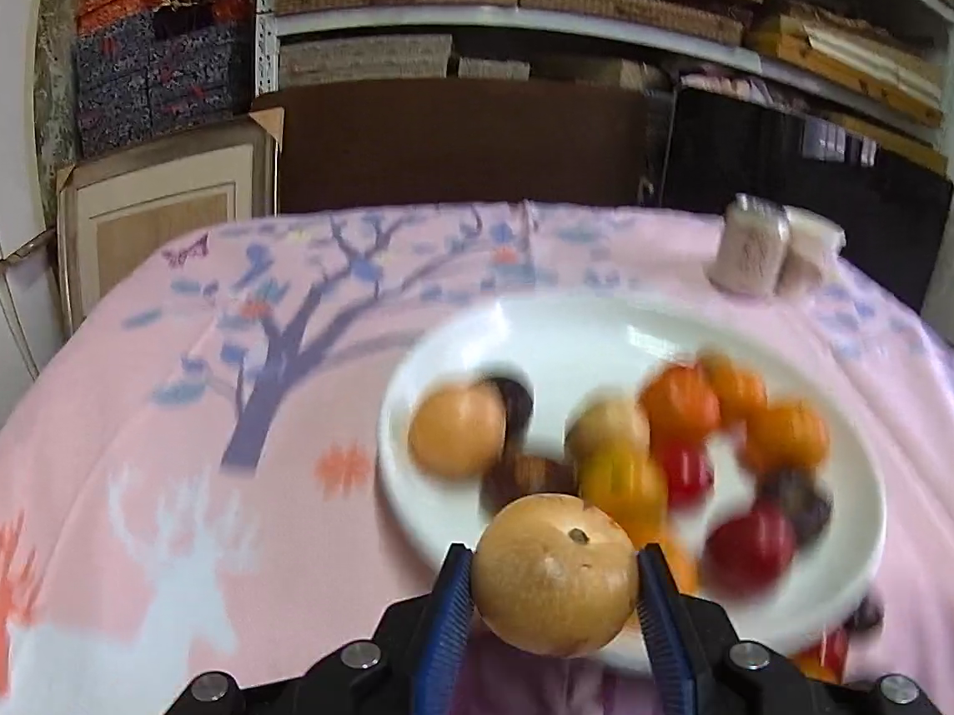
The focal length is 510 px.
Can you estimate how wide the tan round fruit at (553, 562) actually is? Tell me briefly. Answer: About 3.7 centimetres, judging by the image.
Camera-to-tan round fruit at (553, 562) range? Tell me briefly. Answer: It's about 10.5 centimetres away.
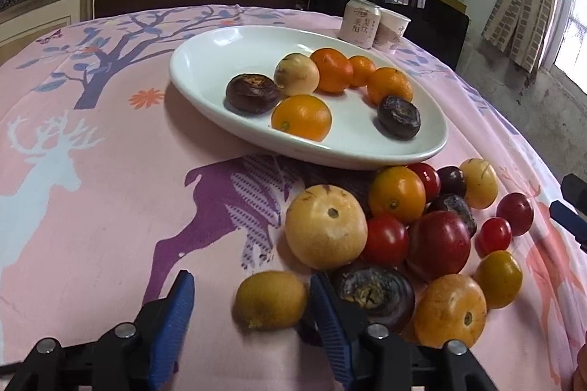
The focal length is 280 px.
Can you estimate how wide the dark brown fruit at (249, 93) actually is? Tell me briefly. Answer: About 4.2 centimetres, judging by the image.
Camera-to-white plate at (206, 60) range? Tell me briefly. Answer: It's about 24.1 centimetres away.
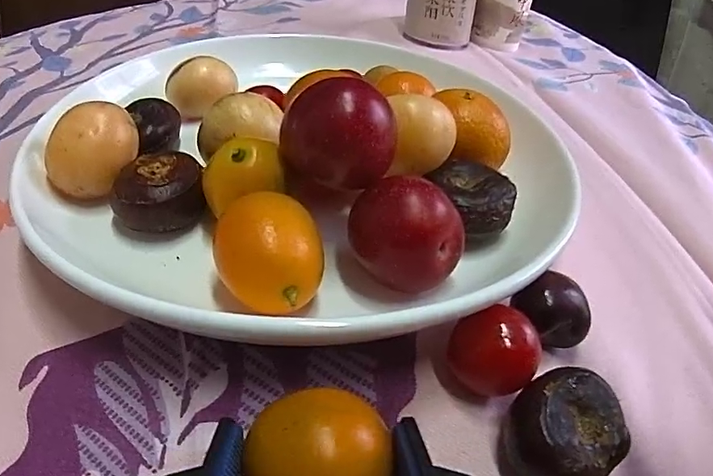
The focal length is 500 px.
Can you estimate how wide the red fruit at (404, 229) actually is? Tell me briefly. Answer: About 3.6 centimetres, judging by the image.
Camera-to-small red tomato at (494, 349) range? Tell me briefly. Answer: It's about 14.4 centimetres away.
